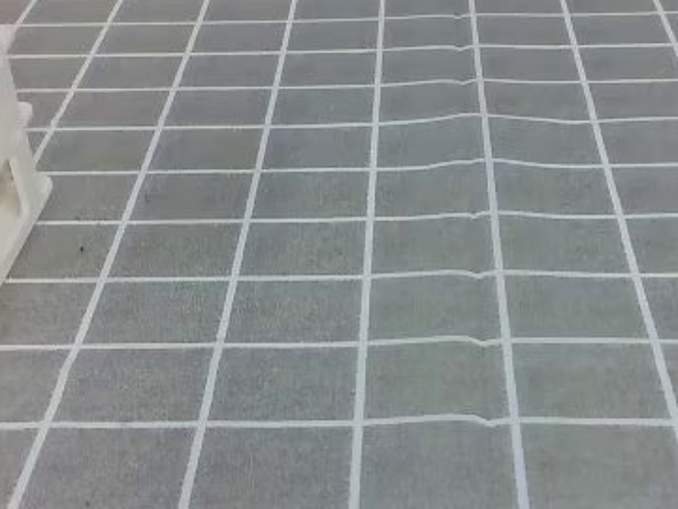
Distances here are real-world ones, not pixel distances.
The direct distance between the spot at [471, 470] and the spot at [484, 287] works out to 0.091 metres.
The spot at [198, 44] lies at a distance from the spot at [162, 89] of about 0.052 metres.
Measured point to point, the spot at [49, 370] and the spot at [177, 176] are 0.127 metres apart.
